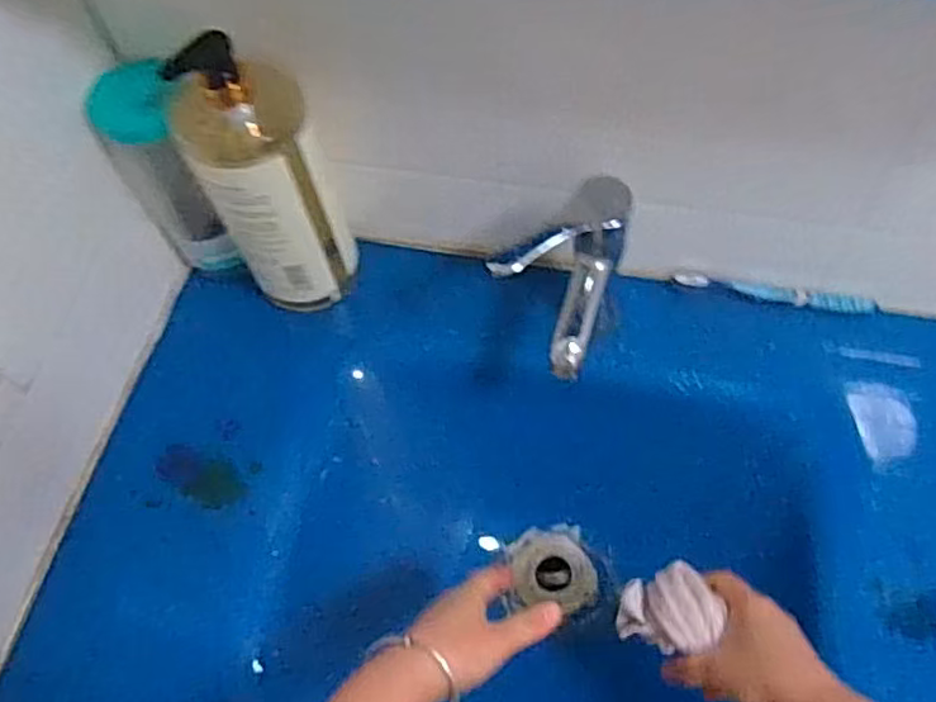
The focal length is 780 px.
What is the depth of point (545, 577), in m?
0.74
